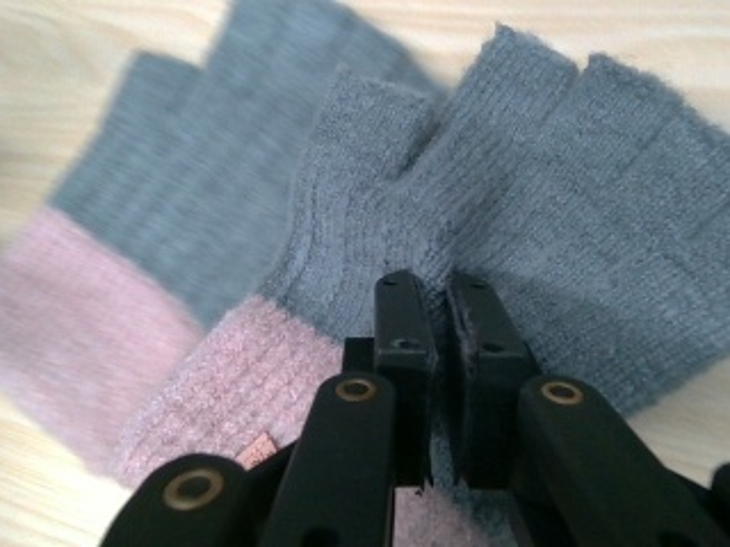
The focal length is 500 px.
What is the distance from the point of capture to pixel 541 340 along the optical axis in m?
0.095

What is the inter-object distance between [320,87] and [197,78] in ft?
0.151

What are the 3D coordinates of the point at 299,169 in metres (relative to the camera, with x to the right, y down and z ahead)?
(-0.017, -0.028, 0.134)

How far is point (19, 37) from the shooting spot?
209mm

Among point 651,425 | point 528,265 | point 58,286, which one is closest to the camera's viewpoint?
point 528,265

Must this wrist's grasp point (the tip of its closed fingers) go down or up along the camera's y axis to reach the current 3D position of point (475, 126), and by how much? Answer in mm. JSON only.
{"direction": "up", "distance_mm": 40}

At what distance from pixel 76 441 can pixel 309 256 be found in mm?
83

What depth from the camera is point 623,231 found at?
0.097 m

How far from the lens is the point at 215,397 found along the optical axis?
0.343 ft

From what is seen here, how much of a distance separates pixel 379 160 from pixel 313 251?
0.085 feet

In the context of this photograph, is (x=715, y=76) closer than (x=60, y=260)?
Yes

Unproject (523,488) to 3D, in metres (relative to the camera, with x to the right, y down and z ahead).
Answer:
(0.021, 0.029, 0.066)

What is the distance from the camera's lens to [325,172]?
125 mm

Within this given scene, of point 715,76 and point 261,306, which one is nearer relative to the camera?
point 261,306

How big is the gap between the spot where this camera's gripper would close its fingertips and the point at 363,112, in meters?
0.051

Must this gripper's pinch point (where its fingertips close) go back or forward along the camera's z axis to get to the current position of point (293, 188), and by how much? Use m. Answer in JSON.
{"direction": "forward", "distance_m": 0.028}

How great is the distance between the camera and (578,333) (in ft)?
0.308

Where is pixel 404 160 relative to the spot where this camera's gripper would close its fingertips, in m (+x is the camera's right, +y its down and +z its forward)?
(-0.003, -0.032, 0.002)

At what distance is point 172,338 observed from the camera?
14.2cm

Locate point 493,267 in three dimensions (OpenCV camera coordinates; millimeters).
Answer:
(26, -1, 100)

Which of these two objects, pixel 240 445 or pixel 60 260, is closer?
pixel 240 445

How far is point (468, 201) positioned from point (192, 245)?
0.088 m

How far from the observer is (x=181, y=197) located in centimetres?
15.8

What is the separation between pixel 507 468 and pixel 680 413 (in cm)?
7.9

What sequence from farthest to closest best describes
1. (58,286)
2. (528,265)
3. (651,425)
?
(58,286)
(651,425)
(528,265)

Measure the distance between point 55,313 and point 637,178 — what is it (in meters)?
0.161

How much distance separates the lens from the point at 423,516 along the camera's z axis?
8.6 cm
